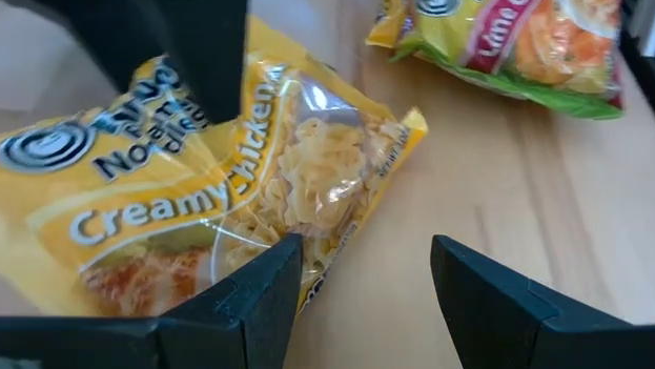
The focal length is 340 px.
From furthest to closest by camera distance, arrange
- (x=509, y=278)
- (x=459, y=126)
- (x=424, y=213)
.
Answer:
(x=459, y=126), (x=424, y=213), (x=509, y=278)

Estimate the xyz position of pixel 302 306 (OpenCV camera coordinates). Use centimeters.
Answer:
(-0.9, 4.3, 11.9)

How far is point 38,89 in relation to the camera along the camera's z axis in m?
0.168

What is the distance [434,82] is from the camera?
190 millimetres

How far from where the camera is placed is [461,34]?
156mm

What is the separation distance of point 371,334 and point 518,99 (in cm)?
15.3

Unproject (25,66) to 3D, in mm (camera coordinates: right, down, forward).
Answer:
(-153, -60, 175)

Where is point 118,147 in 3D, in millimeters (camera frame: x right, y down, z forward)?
(-74, -13, 120)

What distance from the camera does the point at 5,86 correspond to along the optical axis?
0.550 ft

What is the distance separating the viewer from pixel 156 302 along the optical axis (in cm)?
10.8

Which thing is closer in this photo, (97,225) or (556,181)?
(97,225)

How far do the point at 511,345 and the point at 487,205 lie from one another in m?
0.100

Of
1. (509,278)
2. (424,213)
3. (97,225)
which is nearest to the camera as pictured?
(509,278)

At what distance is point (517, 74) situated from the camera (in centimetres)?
16.1

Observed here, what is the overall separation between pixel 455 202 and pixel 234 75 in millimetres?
107

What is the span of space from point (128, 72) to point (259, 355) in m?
0.137

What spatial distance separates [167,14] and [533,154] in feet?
0.562

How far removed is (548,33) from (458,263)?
13.3 centimetres

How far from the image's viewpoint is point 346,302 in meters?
0.129

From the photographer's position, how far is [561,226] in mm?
152

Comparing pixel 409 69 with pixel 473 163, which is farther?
pixel 409 69

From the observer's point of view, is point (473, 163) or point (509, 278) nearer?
point (509, 278)

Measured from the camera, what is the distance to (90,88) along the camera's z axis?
0.559 feet
